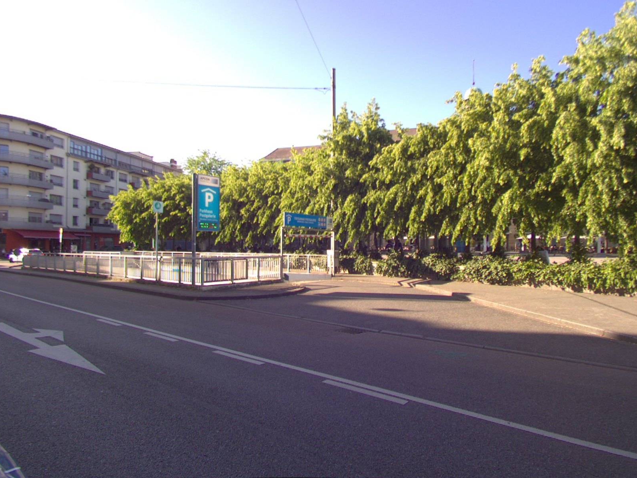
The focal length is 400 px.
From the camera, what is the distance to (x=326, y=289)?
14.7 m

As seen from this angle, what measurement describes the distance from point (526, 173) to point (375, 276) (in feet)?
27.8

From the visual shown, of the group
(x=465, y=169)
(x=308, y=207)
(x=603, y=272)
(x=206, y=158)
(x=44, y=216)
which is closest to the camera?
(x=603, y=272)

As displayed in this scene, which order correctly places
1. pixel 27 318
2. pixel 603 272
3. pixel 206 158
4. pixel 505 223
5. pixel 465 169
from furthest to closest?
pixel 206 158 > pixel 465 169 > pixel 505 223 > pixel 603 272 > pixel 27 318

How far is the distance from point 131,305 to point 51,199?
57395 millimetres

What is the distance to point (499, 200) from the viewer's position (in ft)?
46.5

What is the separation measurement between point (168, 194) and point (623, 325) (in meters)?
31.2

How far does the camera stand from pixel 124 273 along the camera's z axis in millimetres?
16315

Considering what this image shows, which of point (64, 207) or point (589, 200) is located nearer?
point (589, 200)

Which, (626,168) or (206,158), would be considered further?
(206,158)

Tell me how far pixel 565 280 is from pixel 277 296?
9.10 meters

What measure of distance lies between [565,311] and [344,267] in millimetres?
12762

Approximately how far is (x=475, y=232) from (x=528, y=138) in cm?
370

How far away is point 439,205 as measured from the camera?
1596 cm

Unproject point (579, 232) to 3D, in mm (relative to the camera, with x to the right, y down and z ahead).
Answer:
(7792, -182, 12384)

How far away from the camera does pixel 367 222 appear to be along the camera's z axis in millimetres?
18954

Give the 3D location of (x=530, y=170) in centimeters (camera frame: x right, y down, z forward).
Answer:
(680, -213, 1320)

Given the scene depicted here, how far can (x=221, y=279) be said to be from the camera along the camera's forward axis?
13.8m

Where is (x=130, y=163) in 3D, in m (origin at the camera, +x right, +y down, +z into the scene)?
(-35.19, -13.68, 72.41)

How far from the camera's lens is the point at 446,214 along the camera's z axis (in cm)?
1617

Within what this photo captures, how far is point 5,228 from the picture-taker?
48842 mm

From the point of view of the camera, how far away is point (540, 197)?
13.2 metres

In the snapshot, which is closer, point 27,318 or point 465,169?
point 27,318
